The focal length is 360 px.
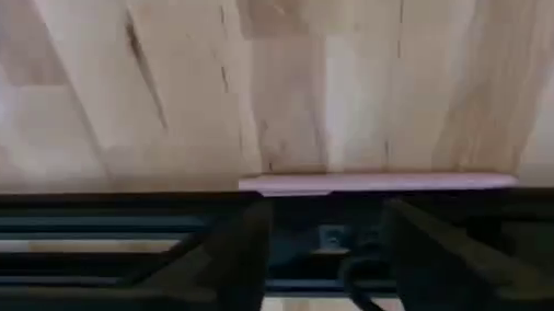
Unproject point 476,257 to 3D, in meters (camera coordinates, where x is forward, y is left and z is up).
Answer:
(0.067, -0.039, -0.020)

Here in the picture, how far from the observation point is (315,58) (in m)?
0.156

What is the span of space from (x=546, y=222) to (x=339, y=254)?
10.0 centimetres

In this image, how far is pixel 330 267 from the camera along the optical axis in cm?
20.4

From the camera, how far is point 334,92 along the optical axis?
0.541 feet

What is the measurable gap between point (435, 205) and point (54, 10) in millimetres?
199

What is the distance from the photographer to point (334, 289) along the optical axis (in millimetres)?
211

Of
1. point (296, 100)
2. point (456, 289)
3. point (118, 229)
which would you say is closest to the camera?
point (456, 289)

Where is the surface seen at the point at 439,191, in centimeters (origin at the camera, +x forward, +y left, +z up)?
(18.3, -8.6, -1.9)

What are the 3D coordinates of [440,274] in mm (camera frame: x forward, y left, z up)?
(70, -33, -24)

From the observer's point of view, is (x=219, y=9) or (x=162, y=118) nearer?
(x=219, y=9)

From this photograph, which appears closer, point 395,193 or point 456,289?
point 456,289

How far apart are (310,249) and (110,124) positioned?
0.125 metres

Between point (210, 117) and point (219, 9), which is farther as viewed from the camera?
point (210, 117)

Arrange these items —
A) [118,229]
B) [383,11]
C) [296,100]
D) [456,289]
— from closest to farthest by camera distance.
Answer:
[456,289] → [383,11] → [296,100] → [118,229]

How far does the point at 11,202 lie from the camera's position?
0.725 ft

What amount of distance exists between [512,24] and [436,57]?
3.1cm

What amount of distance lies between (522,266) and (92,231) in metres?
0.215

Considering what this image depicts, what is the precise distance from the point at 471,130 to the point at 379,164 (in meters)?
0.047

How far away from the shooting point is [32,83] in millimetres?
179

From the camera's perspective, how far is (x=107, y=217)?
206 millimetres

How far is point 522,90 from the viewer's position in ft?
0.505

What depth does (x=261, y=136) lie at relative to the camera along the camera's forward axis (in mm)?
183
